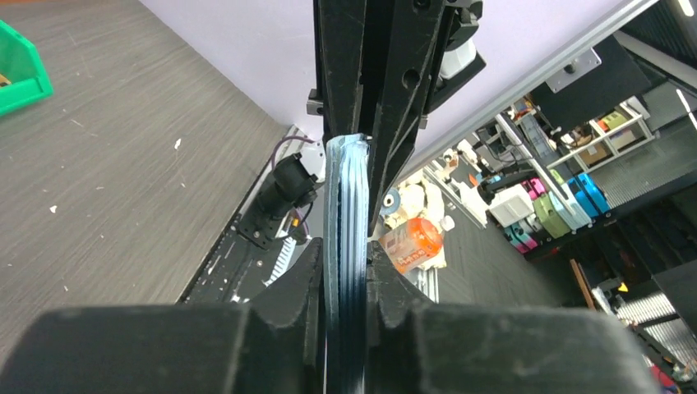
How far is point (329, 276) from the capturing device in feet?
0.33

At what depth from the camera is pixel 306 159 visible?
1.995 feet

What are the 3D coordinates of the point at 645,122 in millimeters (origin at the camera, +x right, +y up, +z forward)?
(3590, 926, 4235)

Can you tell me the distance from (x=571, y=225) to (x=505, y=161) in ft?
12.76

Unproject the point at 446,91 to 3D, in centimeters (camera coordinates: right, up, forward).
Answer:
(14.3, 15.7, 51.5)

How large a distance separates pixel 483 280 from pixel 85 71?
11.359 ft

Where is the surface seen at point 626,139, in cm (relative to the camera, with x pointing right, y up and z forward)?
(339.9, 72.5, 428.4)

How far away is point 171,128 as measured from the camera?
2.116 feet

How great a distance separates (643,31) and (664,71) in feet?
1.83

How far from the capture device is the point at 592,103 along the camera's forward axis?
863mm

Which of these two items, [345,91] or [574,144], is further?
[574,144]

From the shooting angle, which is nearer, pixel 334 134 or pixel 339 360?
pixel 339 360

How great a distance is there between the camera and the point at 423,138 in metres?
0.90

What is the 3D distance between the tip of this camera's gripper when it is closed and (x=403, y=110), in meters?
0.07

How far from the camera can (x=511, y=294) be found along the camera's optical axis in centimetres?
370.9

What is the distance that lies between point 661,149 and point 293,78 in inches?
199.21

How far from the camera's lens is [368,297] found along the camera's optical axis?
0.275ft

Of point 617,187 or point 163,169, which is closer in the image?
point 163,169

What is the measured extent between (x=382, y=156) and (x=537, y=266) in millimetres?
5651

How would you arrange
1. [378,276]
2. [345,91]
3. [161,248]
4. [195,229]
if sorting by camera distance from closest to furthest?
[378,276], [345,91], [161,248], [195,229]

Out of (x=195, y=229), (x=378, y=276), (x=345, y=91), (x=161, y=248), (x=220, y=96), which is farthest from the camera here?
(x=220, y=96)

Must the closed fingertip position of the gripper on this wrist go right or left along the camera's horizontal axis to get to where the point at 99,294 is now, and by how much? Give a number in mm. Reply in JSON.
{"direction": "left", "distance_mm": 301}

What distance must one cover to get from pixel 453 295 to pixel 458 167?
1662mm

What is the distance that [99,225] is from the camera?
1.541 ft

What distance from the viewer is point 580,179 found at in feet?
13.36

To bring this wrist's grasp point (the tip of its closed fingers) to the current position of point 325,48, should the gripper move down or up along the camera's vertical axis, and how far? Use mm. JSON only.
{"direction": "up", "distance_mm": 89}

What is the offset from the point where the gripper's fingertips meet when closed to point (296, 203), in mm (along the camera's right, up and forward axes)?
(-91, 11, 491)
